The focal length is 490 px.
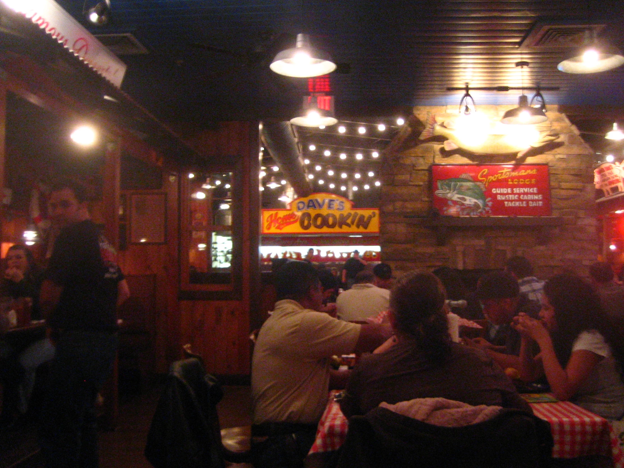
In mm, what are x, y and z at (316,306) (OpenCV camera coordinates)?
(24, 377, 2570)

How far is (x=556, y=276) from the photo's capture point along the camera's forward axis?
7.78ft

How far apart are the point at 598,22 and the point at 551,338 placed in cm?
304

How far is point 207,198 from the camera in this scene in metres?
6.27

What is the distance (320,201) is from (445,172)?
8.66 meters

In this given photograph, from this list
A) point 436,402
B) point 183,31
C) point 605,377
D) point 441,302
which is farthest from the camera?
point 183,31

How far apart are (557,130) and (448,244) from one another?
2058 mm

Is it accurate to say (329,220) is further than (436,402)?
Yes

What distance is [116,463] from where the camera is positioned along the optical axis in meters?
3.69

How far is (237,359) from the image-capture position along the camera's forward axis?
19.8 feet

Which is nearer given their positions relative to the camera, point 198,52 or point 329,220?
point 198,52

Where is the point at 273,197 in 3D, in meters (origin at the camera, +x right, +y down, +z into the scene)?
(-1.55, -1.46, 19.95)

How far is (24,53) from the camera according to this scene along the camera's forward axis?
2.90m

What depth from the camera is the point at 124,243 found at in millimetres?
6551

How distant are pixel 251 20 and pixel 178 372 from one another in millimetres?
3109

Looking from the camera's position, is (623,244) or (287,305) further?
(623,244)

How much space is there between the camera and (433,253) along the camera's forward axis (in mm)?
6328

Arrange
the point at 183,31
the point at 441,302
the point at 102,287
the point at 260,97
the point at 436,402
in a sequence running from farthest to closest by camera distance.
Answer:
the point at 260,97 → the point at 183,31 → the point at 102,287 → the point at 441,302 → the point at 436,402

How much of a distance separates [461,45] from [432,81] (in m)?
0.91

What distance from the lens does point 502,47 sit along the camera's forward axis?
15.1 ft

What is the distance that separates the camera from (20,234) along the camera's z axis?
19.4 feet

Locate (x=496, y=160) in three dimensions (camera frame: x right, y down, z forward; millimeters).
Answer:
(2397, -955, 6418)

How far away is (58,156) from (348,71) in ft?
11.6
